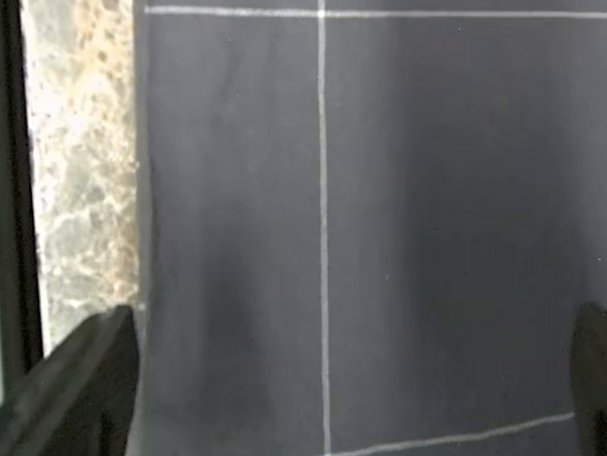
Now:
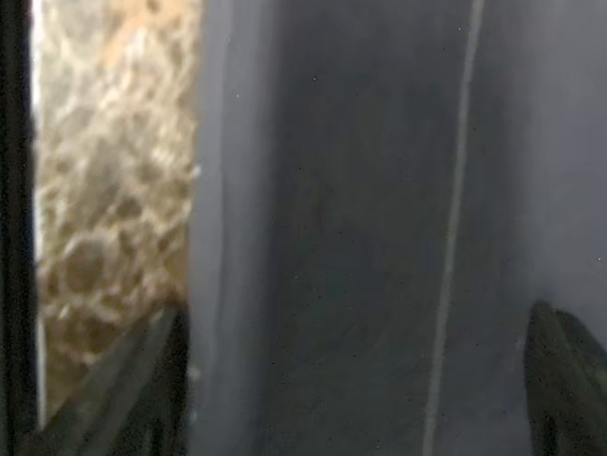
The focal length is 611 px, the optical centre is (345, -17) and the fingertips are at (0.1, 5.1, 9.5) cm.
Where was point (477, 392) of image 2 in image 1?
[358, 316]
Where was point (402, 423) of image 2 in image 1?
[303, 345]
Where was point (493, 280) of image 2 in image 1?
[359, 228]
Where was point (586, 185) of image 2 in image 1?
[425, 154]
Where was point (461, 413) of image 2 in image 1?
[346, 332]
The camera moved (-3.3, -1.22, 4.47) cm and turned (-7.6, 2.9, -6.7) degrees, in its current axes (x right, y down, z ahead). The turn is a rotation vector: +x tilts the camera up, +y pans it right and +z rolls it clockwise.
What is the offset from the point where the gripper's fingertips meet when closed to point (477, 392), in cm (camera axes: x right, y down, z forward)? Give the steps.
Match in image 1: (358, 316)
Lens distortion: small
Corrected for the turn = (358, 316) rotated by (7.6, -2.9, 6.7) degrees = (295, 216)
Shift in x = 295 - 477 = -182 px
Pixels from centre = 295 - 345 = -50 px
Depth = (focal length · move right - pixels from centre · move ahead) / shift = (611 · (-3.3) - (-50) · 4.47) / (-182) = (-2016.3 - (-223.5)) / (-182) = -1792.8 / (-182) = 9.9 cm
Right of the camera ≈ 2.1 cm
Down from the camera ≈ 6.2 cm
Offset = (right, down, depth) - fingertips = (2.1, 6.2, 9.9) - (0.1, 5.1, 9.5) = (2.0, 1.1, 0.4) cm
Between the fingers? maybe
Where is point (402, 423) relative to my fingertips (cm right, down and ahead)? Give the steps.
Match in image 1: (303, 345)
Lens distortion: small
Corrected for the turn = (303, 345) rotated by (7.6, -2.9, 6.7) degrees = (241, 236)
Shift in y = 236 - 423 = -187 px
Pixels from centre = 236 - (-17) = 253 px
Depth = (focal length · move down - pixels from centre · move ahead) / shift = (611 · (-1.22) - 253 · 4.47) / (-187) = (-745.42 - 1130.91) / (-187) = -1876.33 / (-187) = 10.0 cm
Right of the camera ≈ 0.9 cm
Down from the camera ≈ 6.7 cm
Offset = (right, down, depth) - fingertips = (0.9, 6.7, 10.0) - (0.1, 5.1, 9.5) = (0.8, 1.6, 0.5) cm
Between the fingers? maybe
